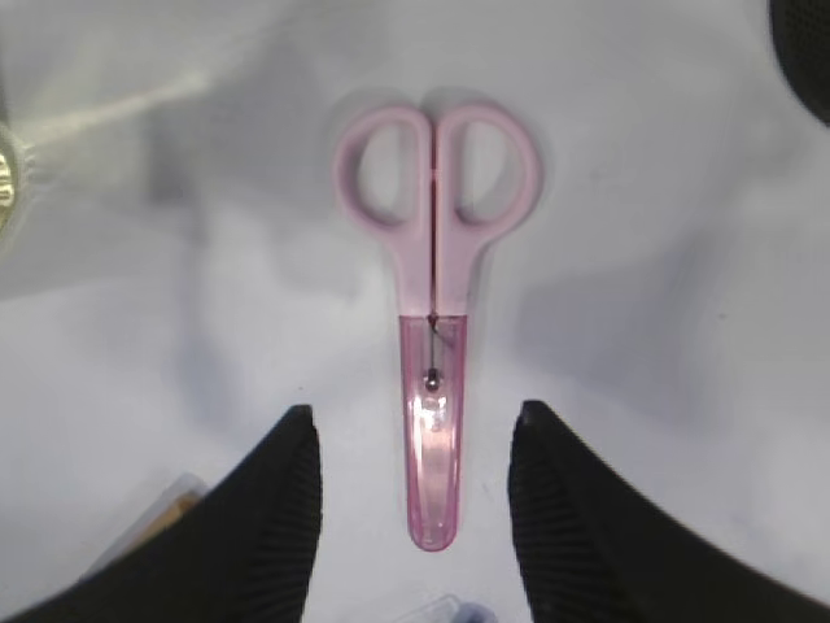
Is the gripper pointing at the pink scissors seen at (435, 299) tightly enough, meaning within 20 mm? True or false?
Answer:
true
How far is it, along the gripper's heading, from the fingertips to the pink scissors seen at (435, 299)?
Answer:
approximately 56 mm
